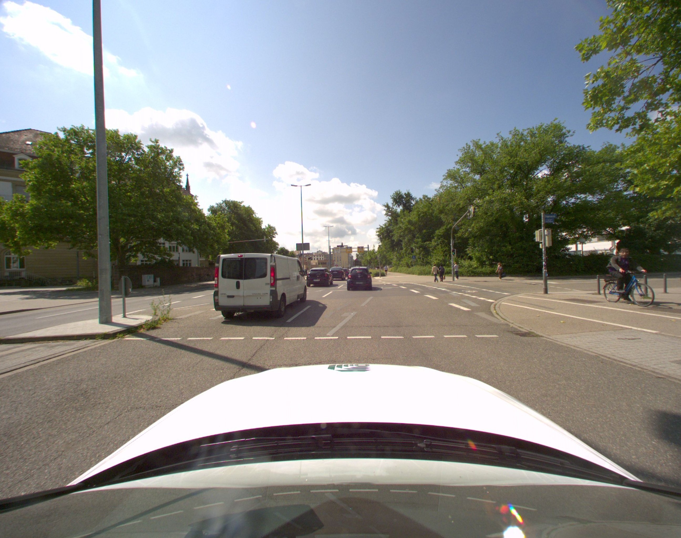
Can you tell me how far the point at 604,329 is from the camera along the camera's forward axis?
5.72 metres

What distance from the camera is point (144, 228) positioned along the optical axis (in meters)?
23.8

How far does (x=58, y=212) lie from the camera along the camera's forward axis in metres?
19.9

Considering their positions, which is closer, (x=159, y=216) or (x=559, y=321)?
(x=559, y=321)

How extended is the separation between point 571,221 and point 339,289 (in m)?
27.2

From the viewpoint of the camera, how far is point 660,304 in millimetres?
7708

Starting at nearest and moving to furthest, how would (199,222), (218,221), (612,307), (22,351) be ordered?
(22,351), (612,307), (199,222), (218,221)

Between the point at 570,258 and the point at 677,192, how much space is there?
23188 mm

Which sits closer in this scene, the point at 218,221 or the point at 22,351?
the point at 22,351

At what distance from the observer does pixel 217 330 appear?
6.21 metres

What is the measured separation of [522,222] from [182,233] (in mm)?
37076

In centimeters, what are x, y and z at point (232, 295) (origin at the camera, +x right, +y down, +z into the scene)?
(-301, 74, 681)

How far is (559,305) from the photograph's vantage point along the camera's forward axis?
341 inches

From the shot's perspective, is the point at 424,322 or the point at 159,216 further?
the point at 159,216

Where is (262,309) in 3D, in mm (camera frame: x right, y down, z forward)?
(-2193, 1095, 6728)

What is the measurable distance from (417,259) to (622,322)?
118ft

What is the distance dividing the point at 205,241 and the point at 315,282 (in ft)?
52.5

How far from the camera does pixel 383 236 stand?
58467 millimetres

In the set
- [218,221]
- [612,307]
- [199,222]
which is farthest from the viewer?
[218,221]

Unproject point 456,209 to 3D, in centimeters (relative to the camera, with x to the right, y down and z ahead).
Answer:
(1428, -730, 3269)

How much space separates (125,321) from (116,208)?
72.6ft

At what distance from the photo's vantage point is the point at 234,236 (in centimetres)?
5211

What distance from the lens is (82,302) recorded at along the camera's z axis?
51.9 feet
